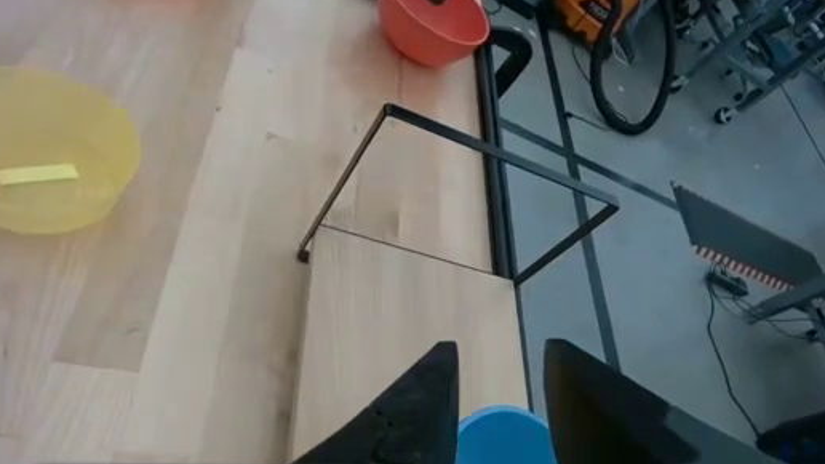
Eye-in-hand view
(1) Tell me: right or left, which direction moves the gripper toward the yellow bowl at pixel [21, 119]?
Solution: Left.
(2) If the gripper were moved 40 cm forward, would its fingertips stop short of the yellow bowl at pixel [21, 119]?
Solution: No.
